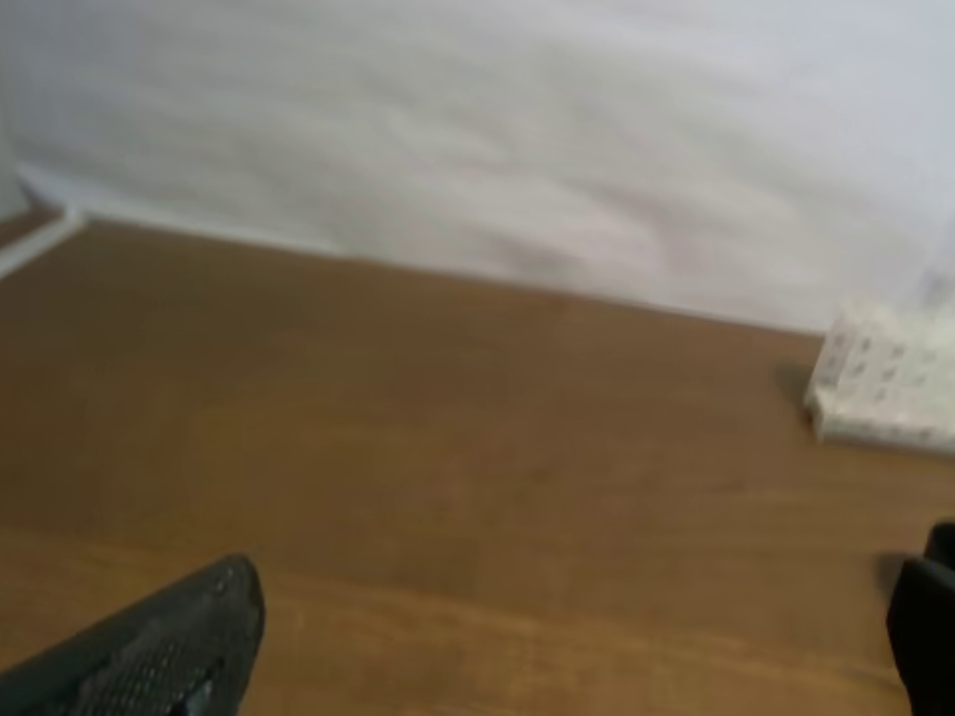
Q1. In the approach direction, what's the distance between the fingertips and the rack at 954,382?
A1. 13.4 inches

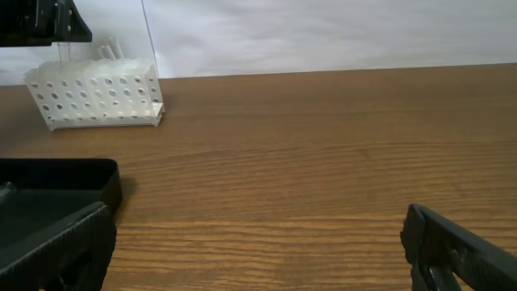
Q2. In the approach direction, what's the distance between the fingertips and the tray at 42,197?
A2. 7.5 inches

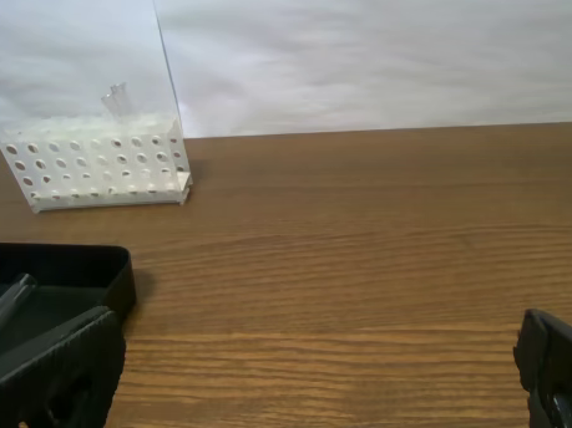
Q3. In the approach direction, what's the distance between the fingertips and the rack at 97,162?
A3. 13.3 inches

